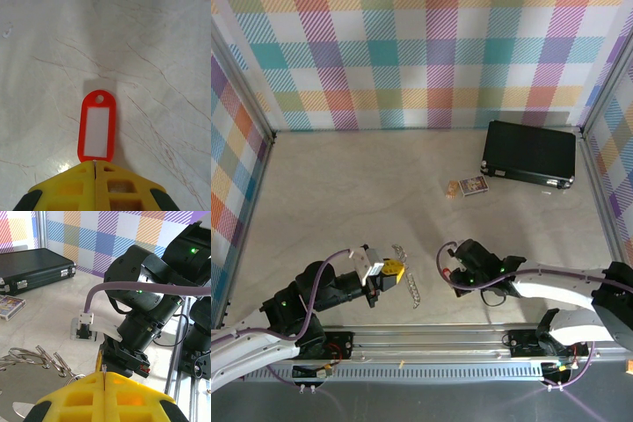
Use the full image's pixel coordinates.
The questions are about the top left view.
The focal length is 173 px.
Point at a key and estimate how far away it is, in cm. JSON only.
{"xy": [96, 127], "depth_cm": 11.0}
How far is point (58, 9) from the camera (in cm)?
12.3
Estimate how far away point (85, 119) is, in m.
0.113
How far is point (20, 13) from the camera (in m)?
0.132
